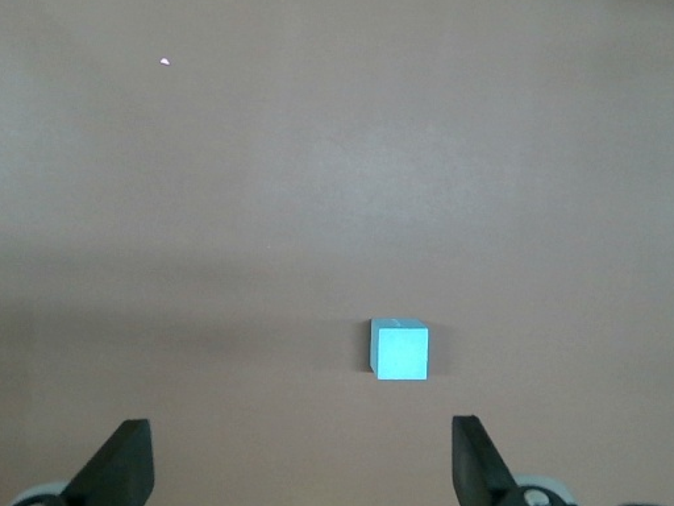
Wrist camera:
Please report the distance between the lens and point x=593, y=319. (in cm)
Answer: 67.2 cm.
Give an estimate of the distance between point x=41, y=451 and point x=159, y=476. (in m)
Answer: 0.148 m.
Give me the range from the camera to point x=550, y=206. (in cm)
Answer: 65.5 cm.
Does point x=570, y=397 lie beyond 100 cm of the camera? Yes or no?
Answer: No.
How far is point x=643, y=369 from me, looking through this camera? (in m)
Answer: 0.683 m.
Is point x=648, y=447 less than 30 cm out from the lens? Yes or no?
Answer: No.
